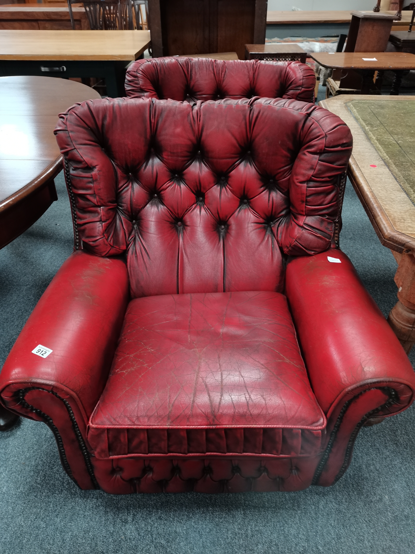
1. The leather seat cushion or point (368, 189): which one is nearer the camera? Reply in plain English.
The leather seat cushion is nearer.
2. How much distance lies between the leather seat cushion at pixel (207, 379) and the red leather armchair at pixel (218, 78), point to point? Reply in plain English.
1.30m
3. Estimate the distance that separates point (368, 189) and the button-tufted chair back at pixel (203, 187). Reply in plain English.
About 0.48m.
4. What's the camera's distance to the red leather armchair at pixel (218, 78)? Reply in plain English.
Around 2.06m.
